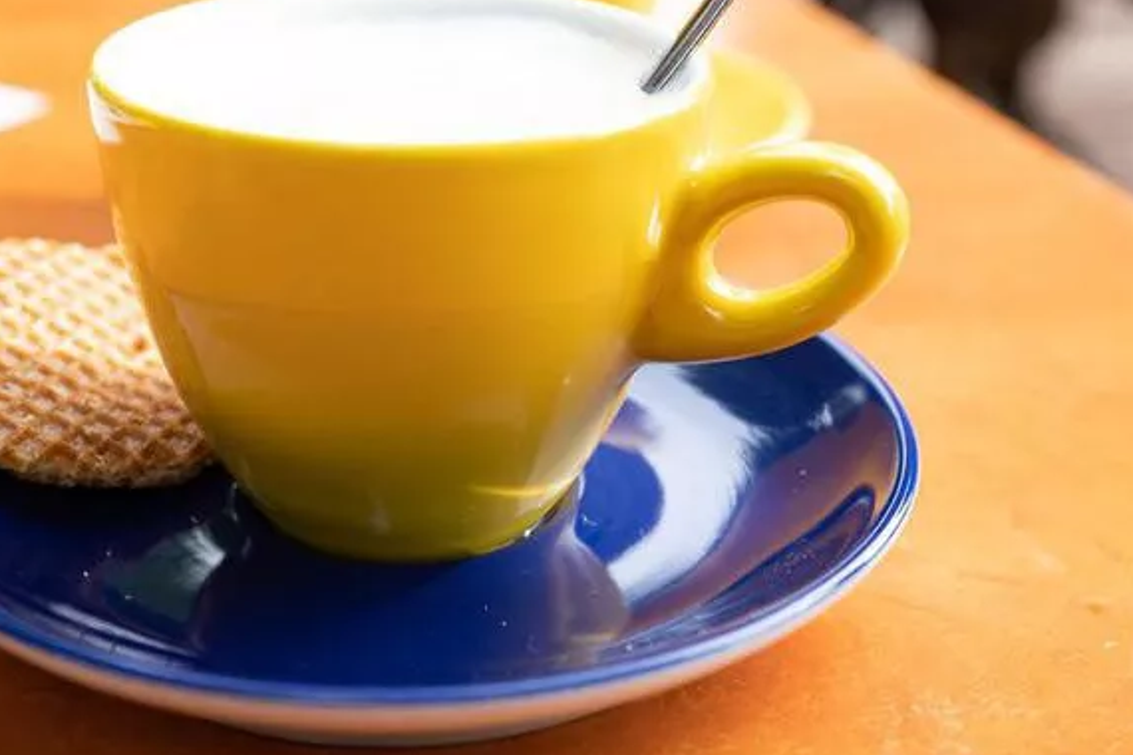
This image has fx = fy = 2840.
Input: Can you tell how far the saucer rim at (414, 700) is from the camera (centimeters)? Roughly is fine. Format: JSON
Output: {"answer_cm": 37}
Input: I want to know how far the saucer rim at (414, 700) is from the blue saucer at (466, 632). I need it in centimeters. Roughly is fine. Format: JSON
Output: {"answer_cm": 4}
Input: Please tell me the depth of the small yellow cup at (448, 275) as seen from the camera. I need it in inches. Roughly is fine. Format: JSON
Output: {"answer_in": 16}
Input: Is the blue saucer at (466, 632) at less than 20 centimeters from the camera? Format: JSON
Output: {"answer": false}
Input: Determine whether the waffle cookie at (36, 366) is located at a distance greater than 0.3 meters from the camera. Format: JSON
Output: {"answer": true}
